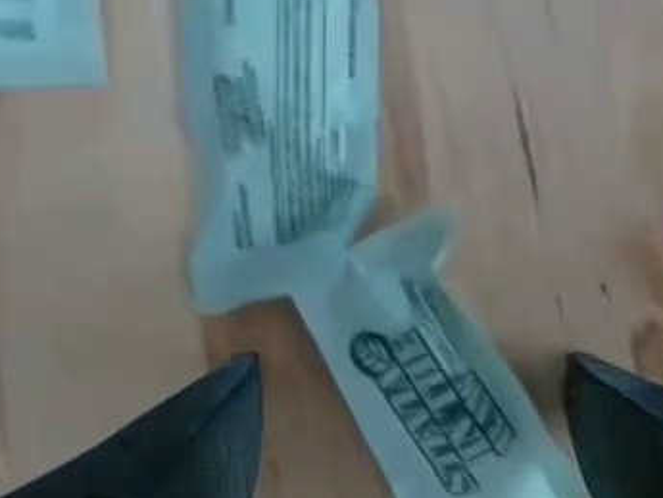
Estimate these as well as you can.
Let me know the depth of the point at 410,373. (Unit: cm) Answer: 10.5 cm
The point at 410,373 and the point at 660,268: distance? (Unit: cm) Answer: 4.5 cm
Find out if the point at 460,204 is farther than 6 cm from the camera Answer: yes
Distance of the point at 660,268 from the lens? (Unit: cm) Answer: 10.1 cm
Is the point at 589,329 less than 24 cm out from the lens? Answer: yes
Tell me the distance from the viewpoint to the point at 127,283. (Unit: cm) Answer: 11.4 cm
